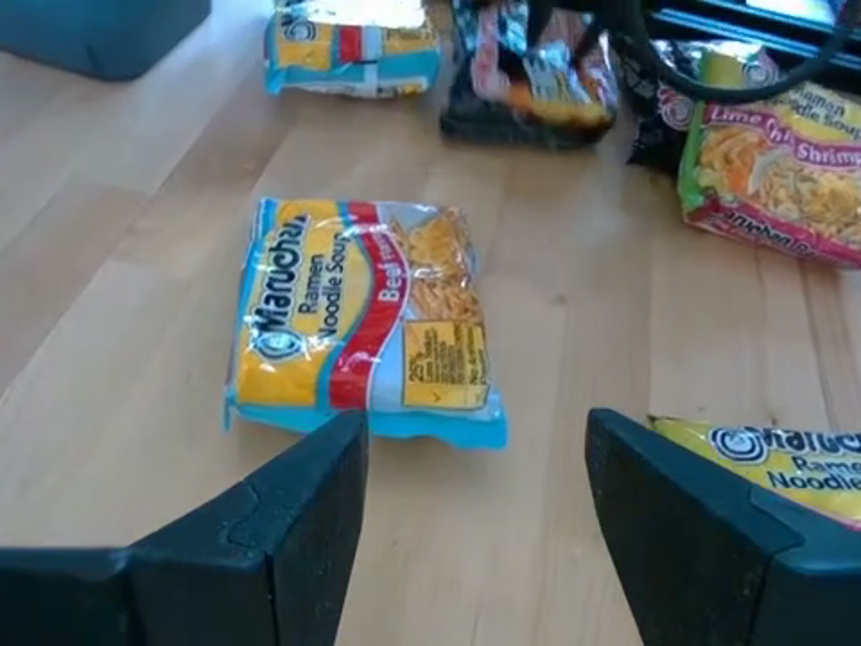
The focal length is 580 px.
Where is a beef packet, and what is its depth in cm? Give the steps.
Location: (533, 99)
Opposite edges: (459, 68), (614, 80)
Size in pixels = sqrt((614 - 459)^2 + (80 - 68)^2) = 155 px
Physical size: about 10.3 cm
Distance = focal length * physical size / size in pixels = 580 * 10.3 / 155 = 38.5 cm
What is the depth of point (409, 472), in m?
0.254
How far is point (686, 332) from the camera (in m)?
0.319
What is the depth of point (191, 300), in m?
0.289
